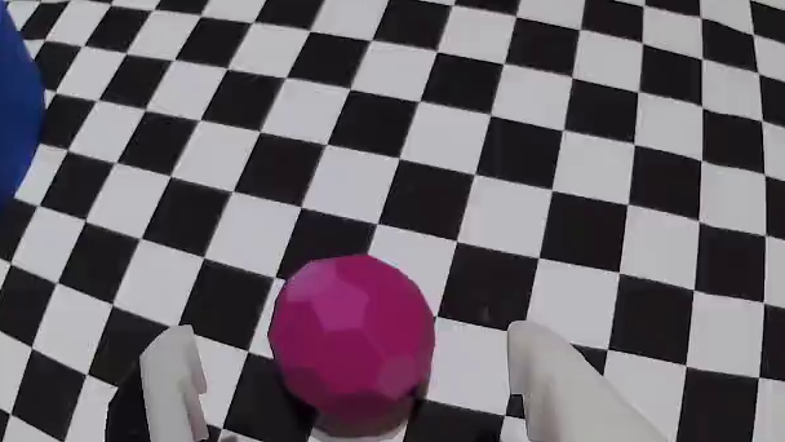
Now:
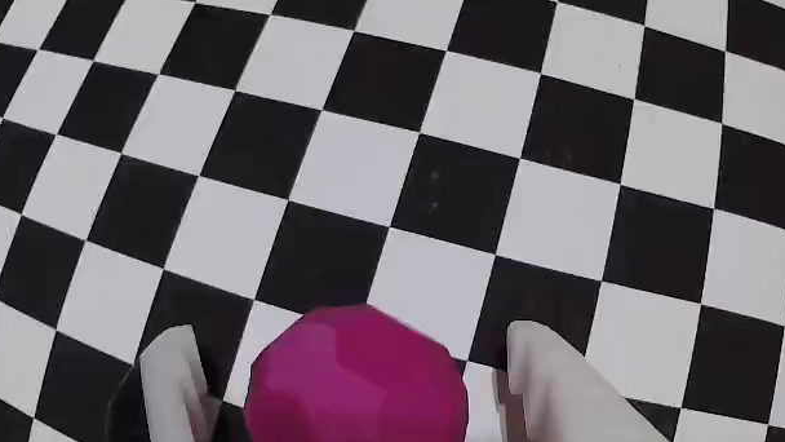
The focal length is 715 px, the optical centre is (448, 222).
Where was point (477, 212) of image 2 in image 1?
[443, 212]
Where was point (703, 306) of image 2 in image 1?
[621, 275]
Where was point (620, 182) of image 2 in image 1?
[552, 189]
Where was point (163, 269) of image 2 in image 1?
[204, 258]
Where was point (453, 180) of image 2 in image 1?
[425, 191]
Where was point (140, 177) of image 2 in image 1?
[186, 193]
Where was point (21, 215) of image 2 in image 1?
[85, 221]
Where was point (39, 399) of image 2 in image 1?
[93, 359]
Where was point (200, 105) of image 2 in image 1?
[233, 142]
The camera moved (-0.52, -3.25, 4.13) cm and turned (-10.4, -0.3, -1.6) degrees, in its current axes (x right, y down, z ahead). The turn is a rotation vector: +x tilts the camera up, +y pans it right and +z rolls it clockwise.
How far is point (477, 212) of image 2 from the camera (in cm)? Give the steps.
In image 1: (443, 212)
Lens distortion: small
Corrected for the turn = (443, 212) rotated by (10.4, 0.3, 1.6) degrees = (449, 80)
Parallax in y = 80 - 212 = -132 px
Pixels from centre = 80 - 222 = -142 px
Depth = (focal length * move down - pixels from centre * move ahead) / parallax = (715 * (-3.25) - (-142) * 4.13) / (-132) = (-2323.75 - (-586.46)) / (-132) = -1737.29 / (-132) = 13.2 cm
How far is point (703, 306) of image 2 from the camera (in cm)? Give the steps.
In image 1: (621, 275)
Lens distortion: too large to triangulate
Depth ≈ 12.8 cm
